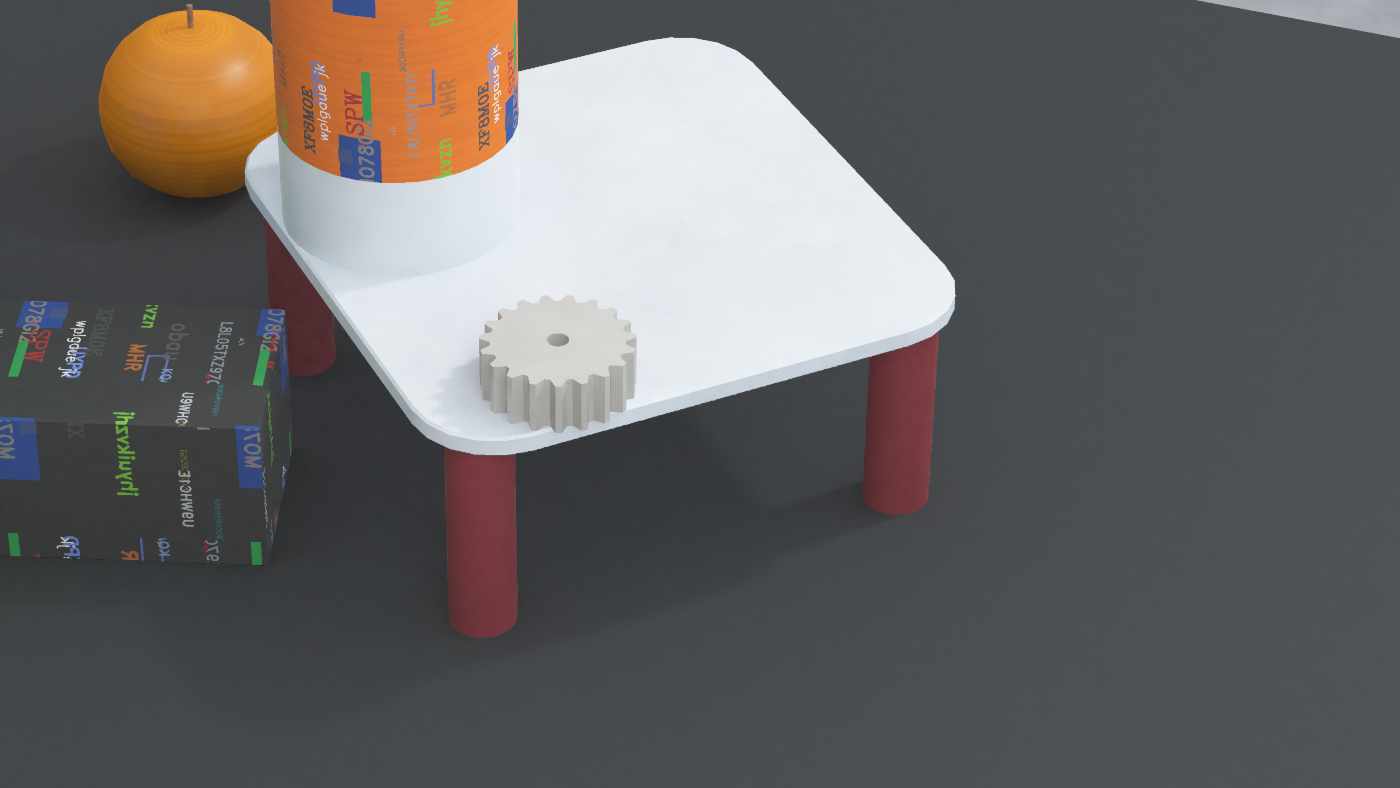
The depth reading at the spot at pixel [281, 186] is 4.7 feet.
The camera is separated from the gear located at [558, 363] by 4.4 feet.
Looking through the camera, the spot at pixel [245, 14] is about 5.7 feet away.
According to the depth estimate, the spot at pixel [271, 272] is 4.9 feet from the camera.
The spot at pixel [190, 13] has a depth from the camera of 5.2 feet.
